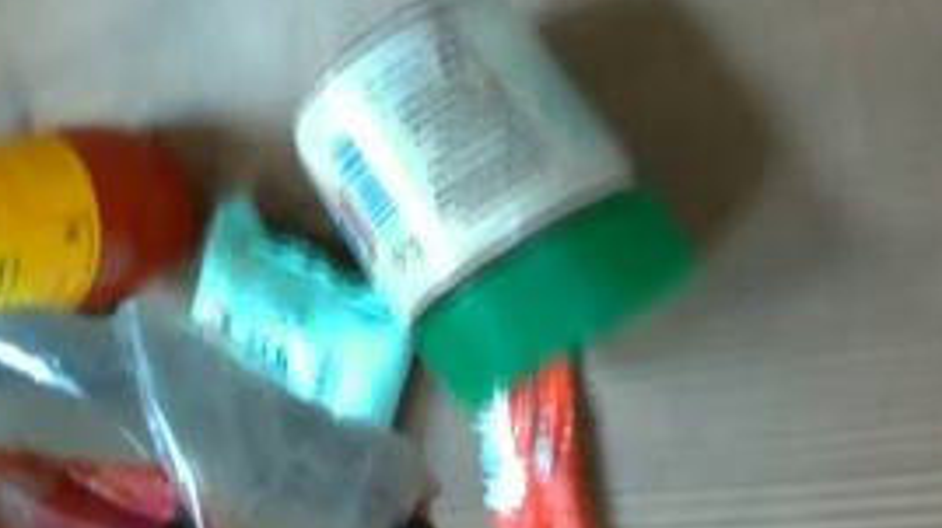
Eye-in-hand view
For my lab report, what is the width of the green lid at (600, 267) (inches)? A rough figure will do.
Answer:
roughly 1 inch
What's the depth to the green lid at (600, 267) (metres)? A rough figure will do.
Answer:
roughly 0.24 metres
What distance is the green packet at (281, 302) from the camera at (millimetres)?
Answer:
roughly 336 millimetres
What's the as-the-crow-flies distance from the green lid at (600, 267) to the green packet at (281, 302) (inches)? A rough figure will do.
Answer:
roughly 5 inches
